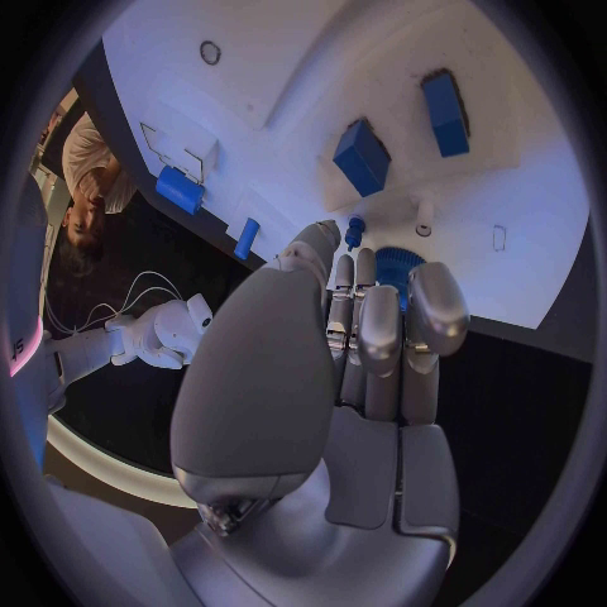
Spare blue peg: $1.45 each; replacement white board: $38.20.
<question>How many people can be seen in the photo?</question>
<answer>There is one person in view.</answer>
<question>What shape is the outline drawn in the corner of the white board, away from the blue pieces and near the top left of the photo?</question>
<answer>A small rounded ring.</answer>
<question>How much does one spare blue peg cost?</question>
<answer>$1.45 each</answer>
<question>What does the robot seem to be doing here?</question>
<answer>It seems to be reaching for or handling blue parts on a white board.</answer>
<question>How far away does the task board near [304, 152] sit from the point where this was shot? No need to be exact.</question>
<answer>approximately 83 millimeters</answer>
